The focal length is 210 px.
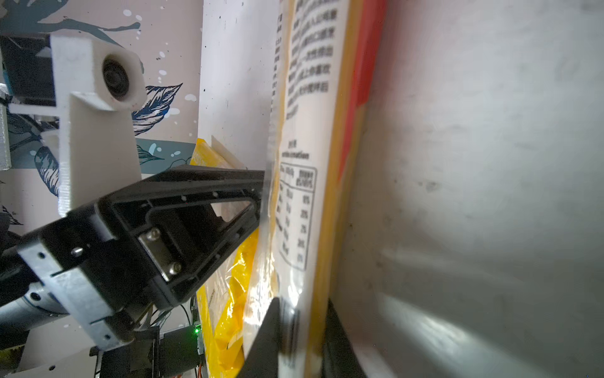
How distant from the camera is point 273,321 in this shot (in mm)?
77

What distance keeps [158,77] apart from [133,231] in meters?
0.570

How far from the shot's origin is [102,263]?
10.5cm

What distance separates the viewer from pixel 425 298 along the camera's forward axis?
2.91 inches

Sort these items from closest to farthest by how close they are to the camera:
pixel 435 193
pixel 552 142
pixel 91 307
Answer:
pixel 552 142
pixel 435 193
pixel 91 307

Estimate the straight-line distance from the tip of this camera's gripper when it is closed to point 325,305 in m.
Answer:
0.029

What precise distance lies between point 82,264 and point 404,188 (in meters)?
0.144

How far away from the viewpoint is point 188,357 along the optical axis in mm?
349

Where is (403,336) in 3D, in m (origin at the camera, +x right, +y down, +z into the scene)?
(0.039, 0.053, 0.080)

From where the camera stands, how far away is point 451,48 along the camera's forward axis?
0.064 m

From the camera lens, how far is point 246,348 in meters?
0.149

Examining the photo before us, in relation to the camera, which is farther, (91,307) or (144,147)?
(144,147)

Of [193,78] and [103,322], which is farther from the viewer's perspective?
[193,78]

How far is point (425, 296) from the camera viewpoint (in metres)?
0.074

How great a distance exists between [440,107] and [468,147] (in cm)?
1.5

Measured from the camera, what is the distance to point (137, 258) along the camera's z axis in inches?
4.43

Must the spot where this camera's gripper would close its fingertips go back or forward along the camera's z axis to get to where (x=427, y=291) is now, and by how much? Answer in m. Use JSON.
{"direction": "back", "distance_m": 0.021}

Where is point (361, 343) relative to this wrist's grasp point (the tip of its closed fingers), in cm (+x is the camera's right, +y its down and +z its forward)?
(2.9, 1.7, 0.2)

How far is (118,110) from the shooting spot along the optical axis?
4.81 inches

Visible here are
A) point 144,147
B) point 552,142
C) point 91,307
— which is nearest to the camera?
point 552,142

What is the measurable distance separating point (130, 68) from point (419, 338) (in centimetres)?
19.2

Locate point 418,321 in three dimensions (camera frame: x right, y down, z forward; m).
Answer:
(0.042, 0.045, 0.076)

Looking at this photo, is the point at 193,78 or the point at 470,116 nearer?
the point at 470,116

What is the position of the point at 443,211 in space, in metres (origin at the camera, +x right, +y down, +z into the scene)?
(0.046, 0.008, 0.068)

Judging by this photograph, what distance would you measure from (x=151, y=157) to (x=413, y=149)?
64.8 centimetres

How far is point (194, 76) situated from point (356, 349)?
2.156 feet

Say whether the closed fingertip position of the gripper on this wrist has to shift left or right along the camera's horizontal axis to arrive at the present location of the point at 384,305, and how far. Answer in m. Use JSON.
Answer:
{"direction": "right", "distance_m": 0.035}
